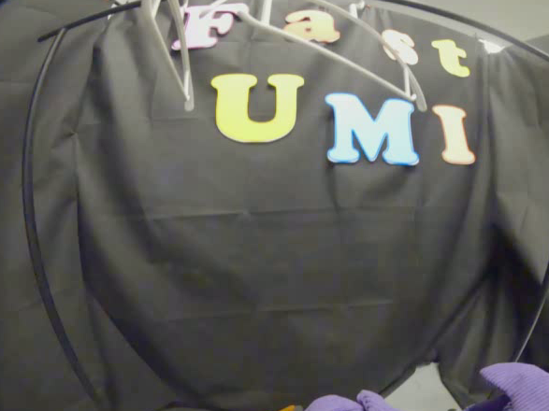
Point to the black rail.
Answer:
[453,15]

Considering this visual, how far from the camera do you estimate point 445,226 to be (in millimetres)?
879

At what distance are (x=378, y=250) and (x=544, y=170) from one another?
85.5 cm

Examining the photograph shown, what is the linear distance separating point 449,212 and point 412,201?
0.501 feet

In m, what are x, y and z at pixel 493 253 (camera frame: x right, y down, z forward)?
(0.828, 0.174, 0.903)

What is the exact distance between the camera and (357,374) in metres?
0.896

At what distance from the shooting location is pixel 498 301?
2.893 ft

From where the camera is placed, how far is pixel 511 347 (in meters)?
0.849

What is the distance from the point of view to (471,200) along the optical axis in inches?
35.22

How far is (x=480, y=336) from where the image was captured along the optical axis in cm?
92.0

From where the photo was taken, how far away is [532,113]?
2.827 ft

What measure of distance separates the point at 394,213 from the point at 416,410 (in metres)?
1.006

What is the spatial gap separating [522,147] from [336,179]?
0.814m

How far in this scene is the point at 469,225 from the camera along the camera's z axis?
2.928 feet

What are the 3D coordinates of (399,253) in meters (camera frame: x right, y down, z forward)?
(0.392, 0.163, 0.865)
